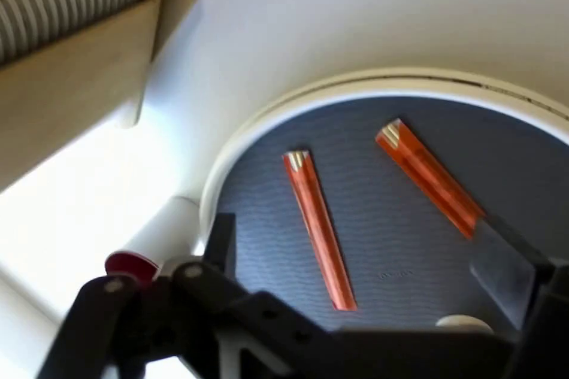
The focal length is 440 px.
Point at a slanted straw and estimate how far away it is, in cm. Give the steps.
Pixel: (426, 172)
Edge pixels: (420, 188), (443, 166)
Size in pixels = sqrt((443 - 420)^2 + (188 - 166)^2) = 32 px
True size: about 2.7 cm
Distance from the camera = focal length * true size / size in pixels = 440 * 2.7 / 32 = 37.1 cm
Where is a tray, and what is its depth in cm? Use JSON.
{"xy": [548, 169], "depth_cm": 34.7}
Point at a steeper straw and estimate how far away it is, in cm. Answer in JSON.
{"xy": [319, 230], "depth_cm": 47.0}
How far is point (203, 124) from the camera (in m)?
0.454
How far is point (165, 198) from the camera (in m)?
0.543
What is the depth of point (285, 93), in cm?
39.9
